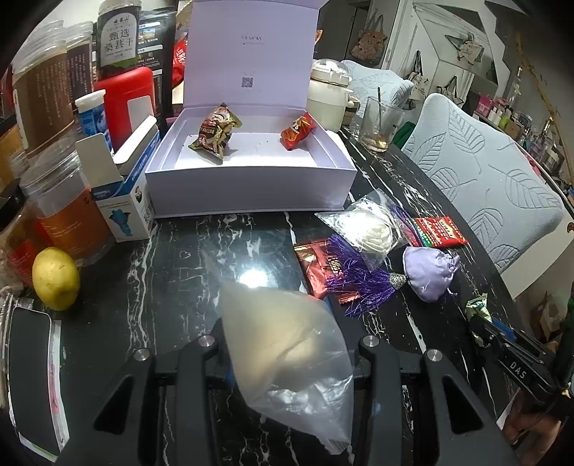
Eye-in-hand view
- Check: the brown-and-gold snack pack at pixel 215,134 nearer than 20 inches to camera?
= yes
- Which has the larger distance to the camera, the purple tassel at pixel 359,280 or the point at 323,380?
= purple tassel at pixel 359,280
- Camera distance of the point at 258,238? I need it in inches. Just the number.
= 8.5
- If I'm looking through this camera, how far away is the red snack pack at pixel 297,133? I need it in inches. Just the number.
= 12.8
